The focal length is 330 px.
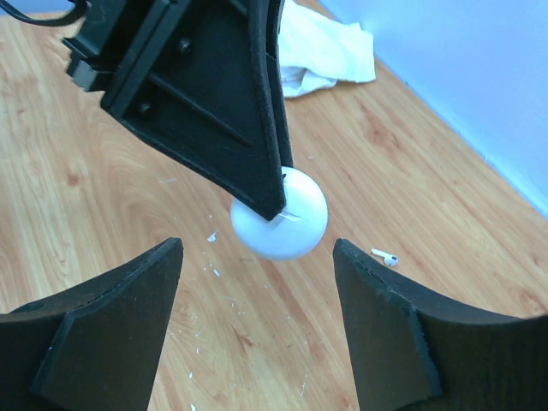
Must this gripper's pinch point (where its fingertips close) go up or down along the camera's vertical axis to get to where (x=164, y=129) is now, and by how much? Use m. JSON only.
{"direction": "up", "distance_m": 0.051}

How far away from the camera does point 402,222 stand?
45.0cm

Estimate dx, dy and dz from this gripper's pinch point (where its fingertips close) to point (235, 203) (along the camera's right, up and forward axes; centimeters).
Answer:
(-1.2, 2.0, 1.9)

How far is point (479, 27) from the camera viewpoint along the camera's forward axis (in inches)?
21.03

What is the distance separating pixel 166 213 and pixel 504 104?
55.8 centimetres

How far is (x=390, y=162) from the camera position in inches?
20.14

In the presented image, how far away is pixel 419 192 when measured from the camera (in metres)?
0.49

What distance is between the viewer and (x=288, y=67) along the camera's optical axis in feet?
1.70

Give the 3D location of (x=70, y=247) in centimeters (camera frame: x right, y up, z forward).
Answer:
(-20.5, -4.5, 33.7)

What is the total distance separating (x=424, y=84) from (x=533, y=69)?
0.597ft

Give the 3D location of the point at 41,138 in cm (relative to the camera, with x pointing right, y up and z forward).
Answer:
(-28.0, 7.9, 40.1)

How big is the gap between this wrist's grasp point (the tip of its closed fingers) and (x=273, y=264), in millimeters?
232

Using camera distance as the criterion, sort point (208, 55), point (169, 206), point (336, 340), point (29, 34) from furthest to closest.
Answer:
point (29, 34)
point (169, 206)
point (336, 340)
point (208, 55)

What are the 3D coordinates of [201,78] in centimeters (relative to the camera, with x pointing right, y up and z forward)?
(-2.8, 4.9, 13.1)

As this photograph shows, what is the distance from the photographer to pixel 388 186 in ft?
1.58

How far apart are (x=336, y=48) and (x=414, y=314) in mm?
591

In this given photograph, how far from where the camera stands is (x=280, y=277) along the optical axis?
1.210ft

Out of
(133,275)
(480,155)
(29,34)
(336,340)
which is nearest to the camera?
(133,275)

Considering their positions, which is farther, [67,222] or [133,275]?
[67,222]

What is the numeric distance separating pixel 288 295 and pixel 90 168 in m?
0.28

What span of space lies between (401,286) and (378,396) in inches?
1.22

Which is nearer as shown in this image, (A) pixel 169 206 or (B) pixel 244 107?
(B) pixel 244 107

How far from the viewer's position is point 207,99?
0.14 metres

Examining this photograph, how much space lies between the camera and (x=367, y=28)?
2.335 ft

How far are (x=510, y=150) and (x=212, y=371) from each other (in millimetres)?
579

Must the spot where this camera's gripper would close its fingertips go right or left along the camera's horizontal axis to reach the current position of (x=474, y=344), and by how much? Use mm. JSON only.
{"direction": "right", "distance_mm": 37}

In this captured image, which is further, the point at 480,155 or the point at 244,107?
the point at 480,155
